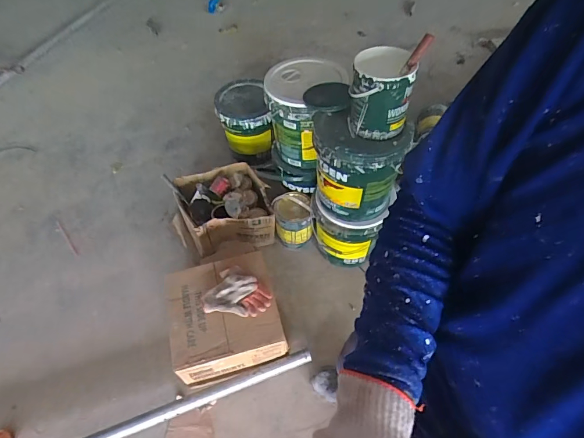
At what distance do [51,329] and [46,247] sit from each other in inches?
17.83

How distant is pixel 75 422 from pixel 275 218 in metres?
1.025

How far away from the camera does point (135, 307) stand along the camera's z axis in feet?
5.178

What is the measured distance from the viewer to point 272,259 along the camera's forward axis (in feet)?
5.488

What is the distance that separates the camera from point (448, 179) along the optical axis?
346mm

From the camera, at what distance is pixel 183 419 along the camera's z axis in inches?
51.42

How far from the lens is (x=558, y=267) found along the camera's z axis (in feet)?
0.754

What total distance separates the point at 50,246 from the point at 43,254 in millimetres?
45

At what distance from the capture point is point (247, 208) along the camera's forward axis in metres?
1.669

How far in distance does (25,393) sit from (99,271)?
508 mm

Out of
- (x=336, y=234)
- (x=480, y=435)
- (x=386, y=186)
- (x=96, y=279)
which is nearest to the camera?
(x=480, y=435)

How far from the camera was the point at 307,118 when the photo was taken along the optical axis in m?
1.303

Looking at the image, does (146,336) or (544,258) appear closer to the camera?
(544,258)

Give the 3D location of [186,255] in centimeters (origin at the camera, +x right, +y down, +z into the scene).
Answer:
(-46.6, 16.1, 167.9)

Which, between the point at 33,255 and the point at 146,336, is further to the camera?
the point at 33,255

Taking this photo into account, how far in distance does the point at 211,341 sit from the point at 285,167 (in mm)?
722

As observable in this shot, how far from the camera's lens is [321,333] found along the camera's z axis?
1435 millimetres

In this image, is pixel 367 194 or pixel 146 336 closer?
pixel 367 194

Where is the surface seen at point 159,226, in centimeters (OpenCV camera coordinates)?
(-65.3, 3.8, 186.6)

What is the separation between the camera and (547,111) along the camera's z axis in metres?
0.223

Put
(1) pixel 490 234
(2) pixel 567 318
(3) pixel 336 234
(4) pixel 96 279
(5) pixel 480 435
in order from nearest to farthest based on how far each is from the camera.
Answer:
1. (2) pixel 567 318
2. (1) pixel 490 234
3. (5) pixel 480 435
4. (3) pixel 336 234
5. (4) pixel 96 279

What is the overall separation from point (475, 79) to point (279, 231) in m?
1.368

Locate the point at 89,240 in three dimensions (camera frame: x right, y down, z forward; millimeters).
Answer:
(-964, 103, 1800)
